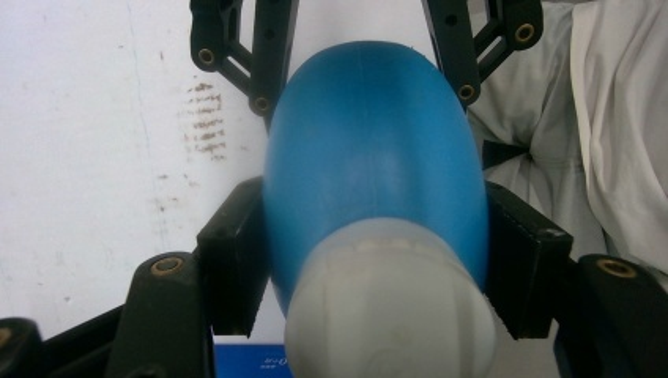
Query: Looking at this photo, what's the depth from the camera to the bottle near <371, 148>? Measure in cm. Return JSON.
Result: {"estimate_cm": 6.7}
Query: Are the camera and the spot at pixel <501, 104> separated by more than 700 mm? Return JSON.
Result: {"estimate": false}
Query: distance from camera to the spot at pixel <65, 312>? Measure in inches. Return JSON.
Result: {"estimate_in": 14.1}
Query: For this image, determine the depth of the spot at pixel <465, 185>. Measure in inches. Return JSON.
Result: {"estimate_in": 2.9}
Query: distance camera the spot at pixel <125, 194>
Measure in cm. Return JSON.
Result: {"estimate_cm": 33.5}
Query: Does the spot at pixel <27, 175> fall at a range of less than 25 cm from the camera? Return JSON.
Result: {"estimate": false}
